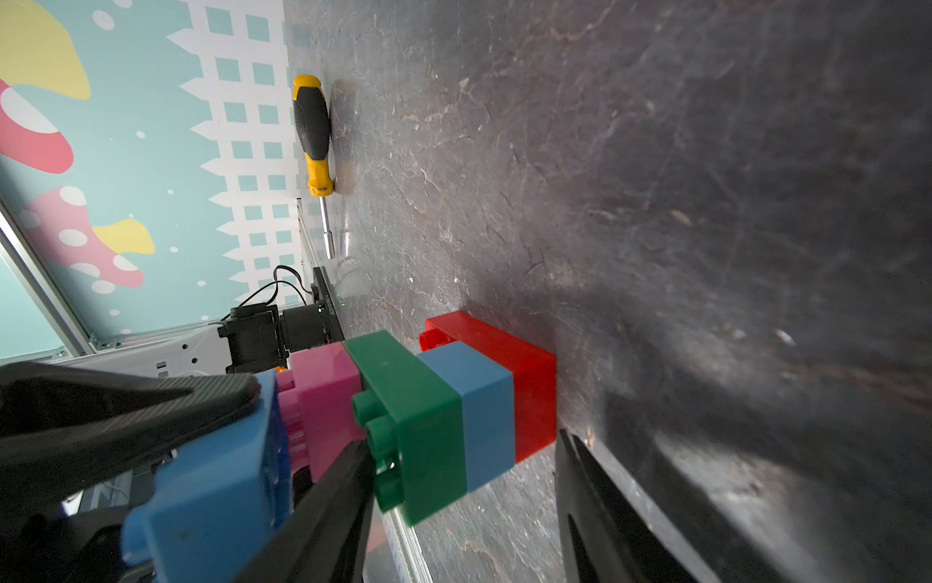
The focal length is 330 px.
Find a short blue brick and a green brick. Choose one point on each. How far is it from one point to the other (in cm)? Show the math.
Short blue brick: at (483, 381), depth ≈ 9.9 cm
Green brick: at (406, 405), depth ≈ 9.0 cm
Offset in the image plane ≈ 2.2 cm
Depth offset = 9.9 − 9.0 = 0.9 cm
Straight-line distance = √(offset in the image plane² + depth offset²) = √(2.2² + 0.9²) = 2.4 cm
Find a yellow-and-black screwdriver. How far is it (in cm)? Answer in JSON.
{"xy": [312, 118], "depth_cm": 31.6}
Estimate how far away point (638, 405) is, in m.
0.09
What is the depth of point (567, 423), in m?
0.11
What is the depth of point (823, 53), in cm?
5.1
